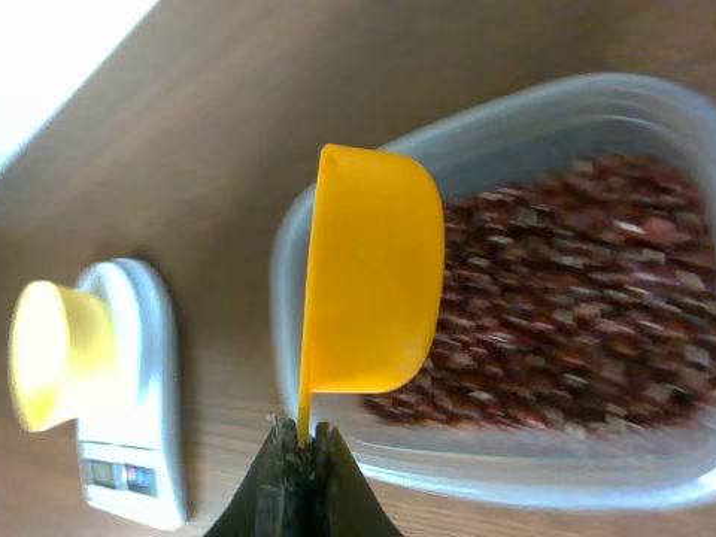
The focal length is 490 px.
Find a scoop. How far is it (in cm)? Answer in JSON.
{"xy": [378, 231], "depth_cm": 10.9}
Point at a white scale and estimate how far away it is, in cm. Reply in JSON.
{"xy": [129, 440], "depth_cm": 40.1}
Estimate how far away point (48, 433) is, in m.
0.589
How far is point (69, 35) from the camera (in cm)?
52.0
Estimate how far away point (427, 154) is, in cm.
17.2
